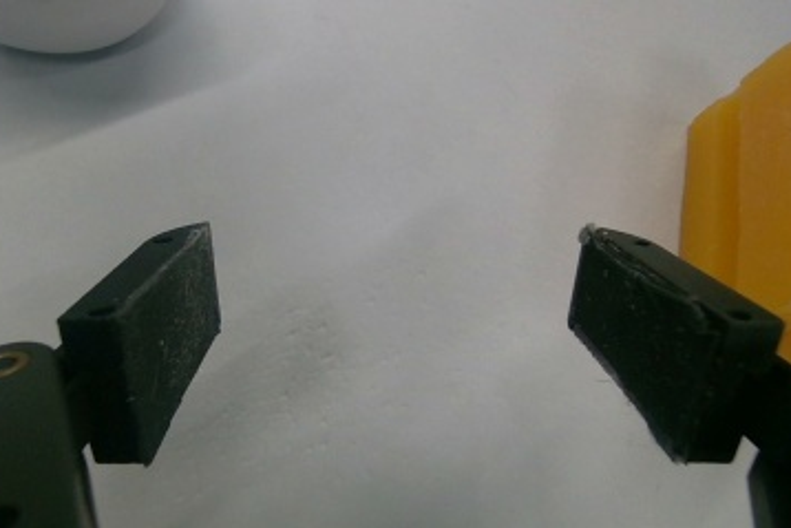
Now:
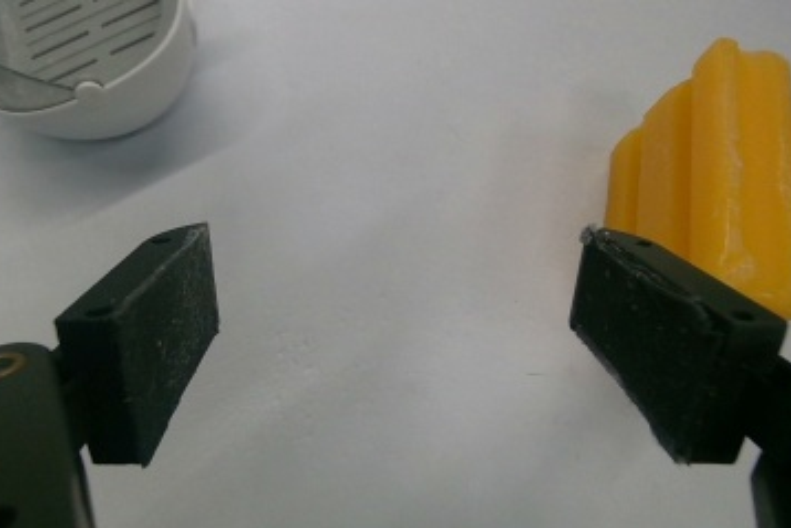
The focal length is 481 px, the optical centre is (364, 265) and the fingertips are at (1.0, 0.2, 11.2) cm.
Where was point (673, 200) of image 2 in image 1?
out of view
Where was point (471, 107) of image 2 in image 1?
[528, 59]
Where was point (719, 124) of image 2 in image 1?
out of view
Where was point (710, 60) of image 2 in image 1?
out of view
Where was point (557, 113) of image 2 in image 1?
[627, 76]
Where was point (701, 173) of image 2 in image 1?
out of view
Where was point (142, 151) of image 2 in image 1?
[115, 78]
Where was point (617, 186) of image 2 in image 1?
[700, 165]
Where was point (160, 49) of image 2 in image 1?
out of view
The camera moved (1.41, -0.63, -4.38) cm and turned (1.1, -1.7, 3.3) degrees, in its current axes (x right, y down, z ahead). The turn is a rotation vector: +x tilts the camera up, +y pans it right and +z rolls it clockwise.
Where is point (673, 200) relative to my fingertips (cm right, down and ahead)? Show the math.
In image 1: out of view, so can't triangulate
Depth ≈ 17.5 cm
Right of the camera = (x − centre x) × depth / focal length = (673 − 364) × 17.5 / 481 = 11.2 cm
Down from the camera = (y − centre y) × depth / focal length = (200 − 265) × 17.5 / 481 = -2.4 cm
From the fingertips = (right, down, depth) − fingertips = (11.2, -2.4, 17.5) − (1.0, 0.2, 11.2) = (10.2, -2.6, 6.3) cm
Would the fingertips close on that exact spot? no
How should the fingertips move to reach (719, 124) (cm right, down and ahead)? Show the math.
In image 1: out of view, so can't triangulate
Depth ≈ 16.6 cm
Right of the camera ≈ 12.4 cm
Down from the camera ≈ -4.9 cm
From the fingertips = (right, down, depth) − fingertips = (12.4, -4.9, 16.6) − (1.0, 0.2, 11.2) = (11.4, -5.1, 5.4) cm
Would the fingertips close on that exact spot? no
